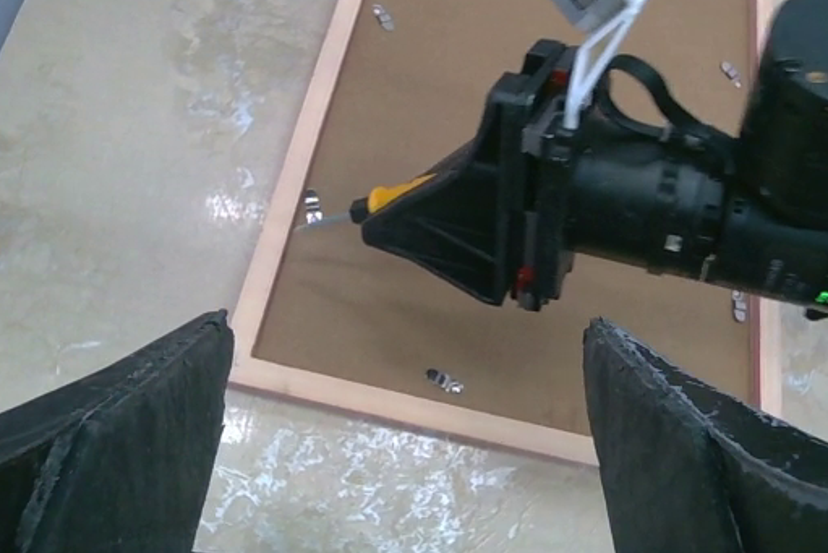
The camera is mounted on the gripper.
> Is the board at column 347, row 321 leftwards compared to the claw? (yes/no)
yes
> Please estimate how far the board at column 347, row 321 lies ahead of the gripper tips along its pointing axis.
0.142 metres
